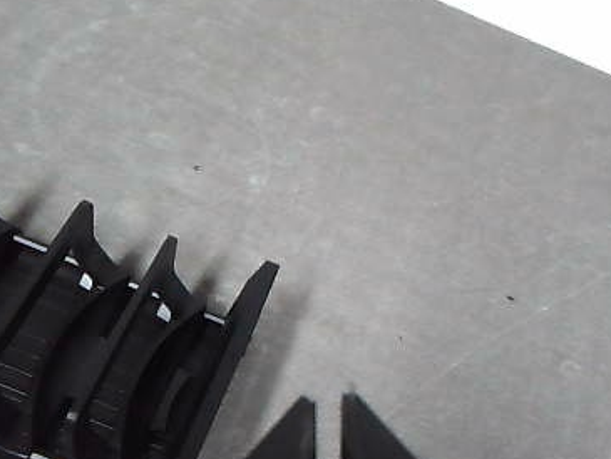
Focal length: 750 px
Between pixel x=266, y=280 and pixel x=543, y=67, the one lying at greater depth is pixel x=543, y=67.
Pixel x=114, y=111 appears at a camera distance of 51 cm.
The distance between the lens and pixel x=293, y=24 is 61 cm.
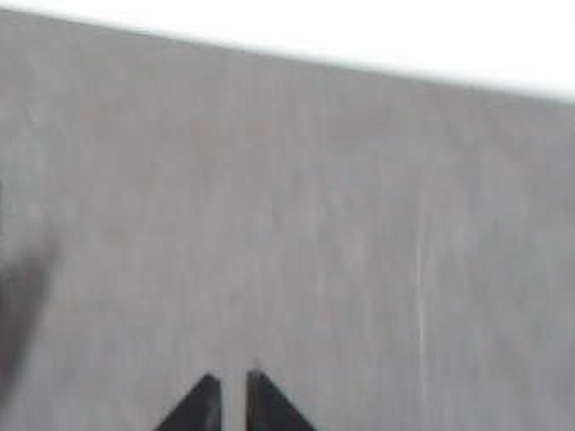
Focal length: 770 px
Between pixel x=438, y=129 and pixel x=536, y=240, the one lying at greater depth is pixel x=438, y=129.
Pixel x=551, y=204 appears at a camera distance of 58 cm.
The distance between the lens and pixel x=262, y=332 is 40 cm.
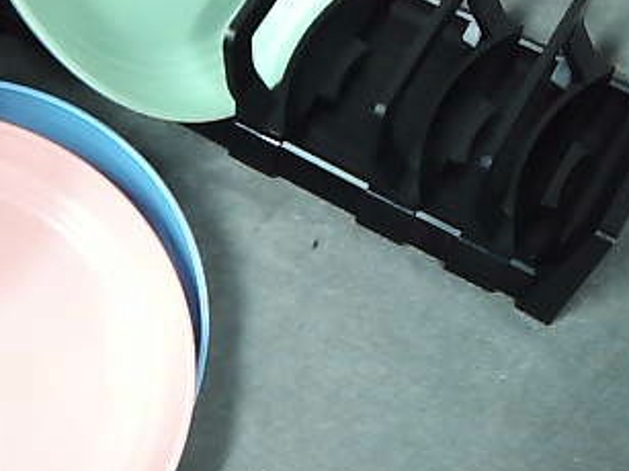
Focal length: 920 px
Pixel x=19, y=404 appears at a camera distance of 36 cm.
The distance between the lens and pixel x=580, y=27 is 41 cm.
